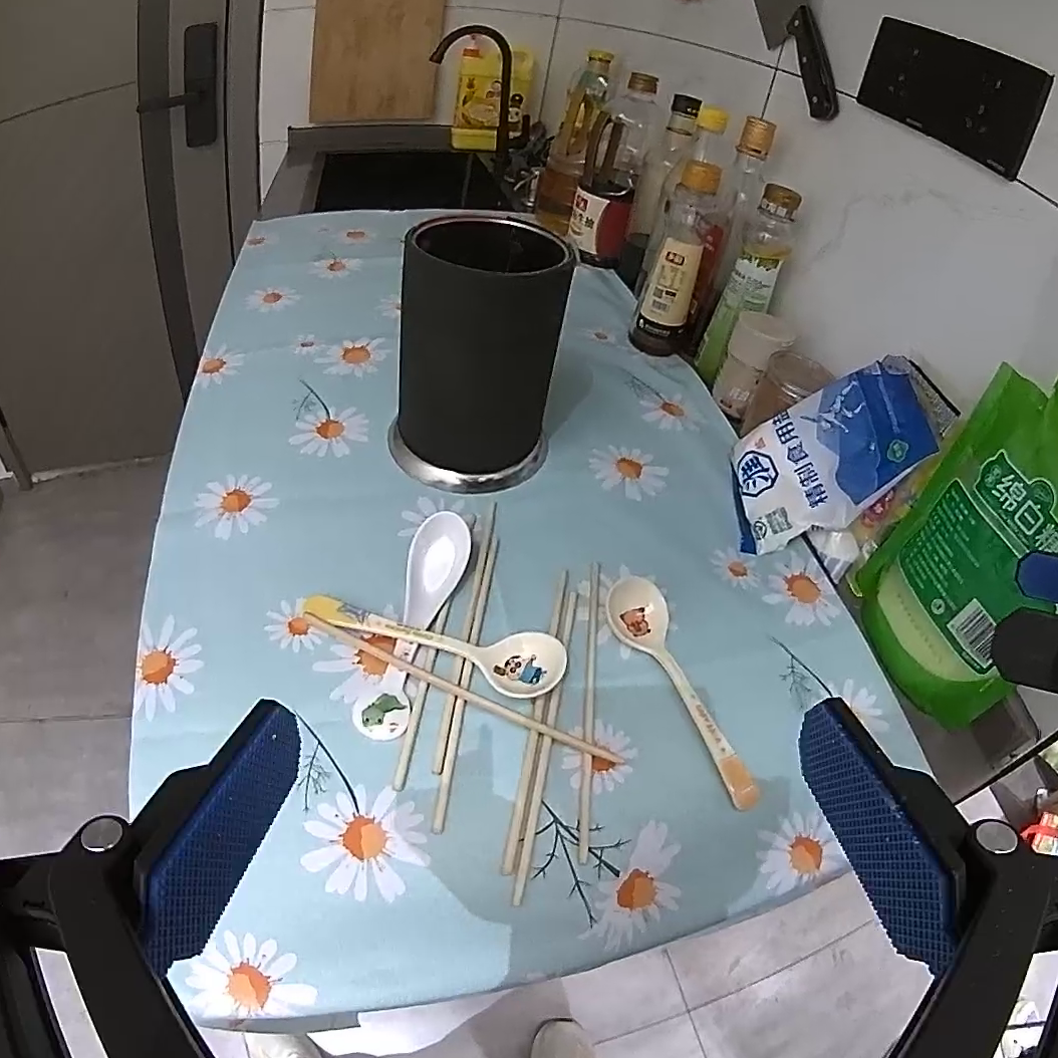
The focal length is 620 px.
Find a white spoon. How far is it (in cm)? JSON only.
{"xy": [433, 566], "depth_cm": 36.5}
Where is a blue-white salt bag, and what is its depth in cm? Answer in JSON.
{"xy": [834, 456], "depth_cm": 42.3}
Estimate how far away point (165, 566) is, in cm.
34.0
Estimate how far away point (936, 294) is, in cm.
36.8
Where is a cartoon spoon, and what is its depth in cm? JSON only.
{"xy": [524, 665], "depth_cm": 34.3}
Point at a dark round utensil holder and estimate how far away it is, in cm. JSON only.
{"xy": [480, 344], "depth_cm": 35.1}
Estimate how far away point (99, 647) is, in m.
1.14
